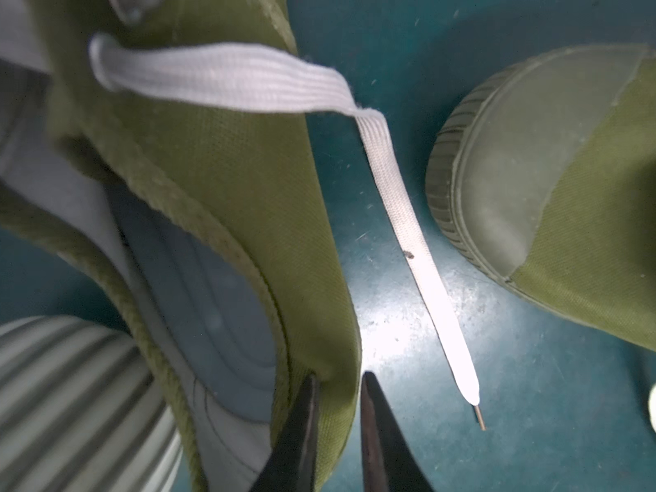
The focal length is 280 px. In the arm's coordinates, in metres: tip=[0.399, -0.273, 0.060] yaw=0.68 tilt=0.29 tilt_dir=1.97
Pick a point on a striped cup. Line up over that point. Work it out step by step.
Striped cup: at (47, 404)
Spot straight below the gripper: (338, 385)
Offset right in the image ≈ -0.087 m
Offset up in the image ≈ 0.007 m (as if seen from straight overhead; perspective puts the point's pixel below the landing spot)
Image right, in the arm's axes = (cos(yaw), sin(yaw)) = (cos(0.68), sin(0.68)) = (0.778, 0.629)
Image up, in the arm's axes = (-sin(yaw), cos(yaw)) = (-0.629, 0.778)
Move = offset right * image right + offset up * image up = -0.087 * (0.778, 0.629) + 0.007 * (-0.629, 0.778) = (-0.072, -0.049) m
New position = tip + move = (0.399, -0.273) + (-0.072, -0.049) = (0.327, -0.322) m
Distance to move = sqrt((-0.072)^2 + (-0.049)^2) = 0.087 m
Lined up already (within 0.02 m)? 0.087 >= 0.02, so no
